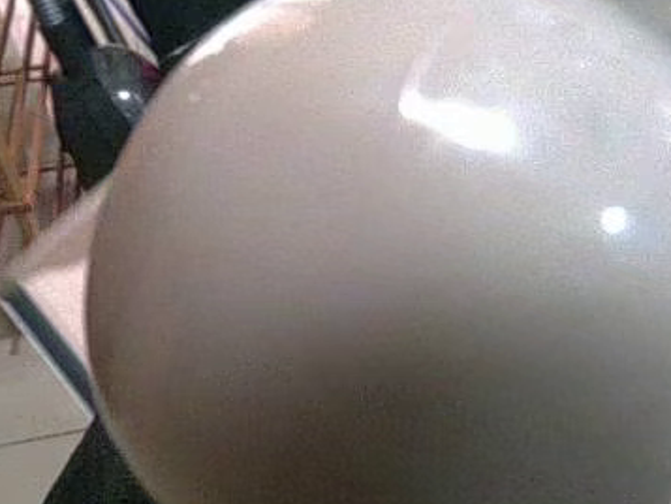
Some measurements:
Seen from the camera, the rounded cream knob at [420, 305] lies at a depth of forty-nine millimetres.
Going straight from point [326, 239] to point [46, 115] covers nine hundred eighty-eight millimetres.
The range from the camera to point [591, 138] is fifty-one millimetres.
From the lens, point [162, 410] is about fifty-four millimetres away.
Of point [46, 115] and point [566, 350], the more distant from the viewpoint is point [46, 115].
The depth of point [273, 284] is fifty millimetres.
